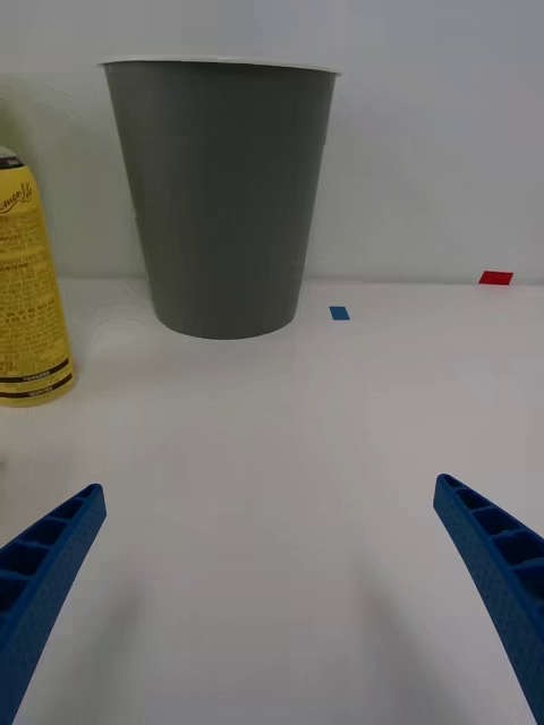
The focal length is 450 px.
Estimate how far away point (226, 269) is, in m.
0.398
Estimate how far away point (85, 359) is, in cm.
39.3
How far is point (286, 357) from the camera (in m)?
0.412
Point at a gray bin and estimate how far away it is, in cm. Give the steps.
Location: (223, 187)
Edges: (211, 338), (220, 63)
Size in pixels = √((220 − 211)² + (338 − 63)²) = 275 px
Real size ≈ 22.6 cm
Depth = focal length × real size / size in pixels = 450 × 22.6 / 275 = 37.0 cm
